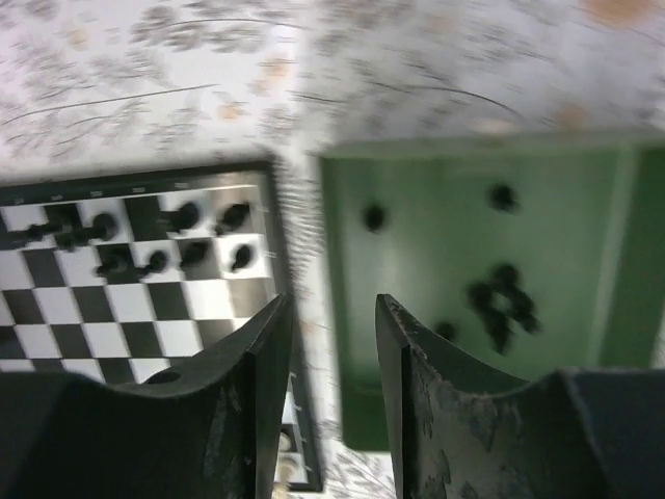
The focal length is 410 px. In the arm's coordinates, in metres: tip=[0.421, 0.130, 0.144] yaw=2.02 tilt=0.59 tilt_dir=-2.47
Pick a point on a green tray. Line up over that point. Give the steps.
Green tray: pixel (580, 234)
Going straight down, the gripper lands at: (362, 226)
Error right in the image ≈ 0.138 m
Error up in the image ≈ -0.003 m
Image right, in the arm's axes = (cos(yaw), sin(yaw)) = (cos(2.02), sin(2.02)) = (-0.434, 0.901)
Image up, in the arm's axes = (-sin(yaw), cos(yaw)) = (-0.901, -0.434)
Move = error right × image right + error up × image up = 0.138 × (-0.434, 0.901) + (-0.003) × (-0.901, -0.434) = (-0.057, 0.126) m
New position = tip + move = (0.421, 0.130) + (-0.057, 0.126) = (0.364, 0.256) m
Length of the move = √((-0.057)² + 0.126²) = 0.138 m
Already lined up (within 0.02 m)? 0.138 ≥ 0.02, so no
